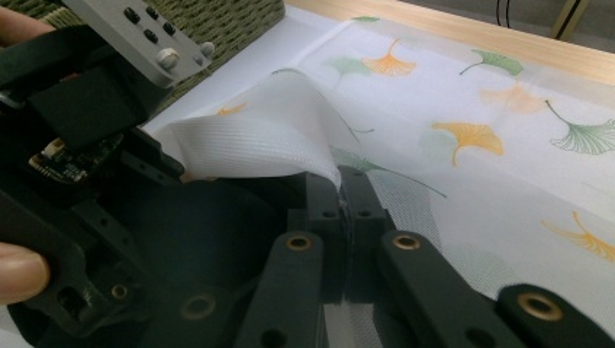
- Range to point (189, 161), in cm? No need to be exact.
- about 16 cm
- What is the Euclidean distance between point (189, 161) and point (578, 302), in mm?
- about 234 mm
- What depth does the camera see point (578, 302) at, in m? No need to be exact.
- about 0.18 m
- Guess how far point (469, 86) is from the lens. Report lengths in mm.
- about 286 mm
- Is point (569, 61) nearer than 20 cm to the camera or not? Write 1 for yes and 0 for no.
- 0
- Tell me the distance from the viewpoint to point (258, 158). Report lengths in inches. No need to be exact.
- about 5 in
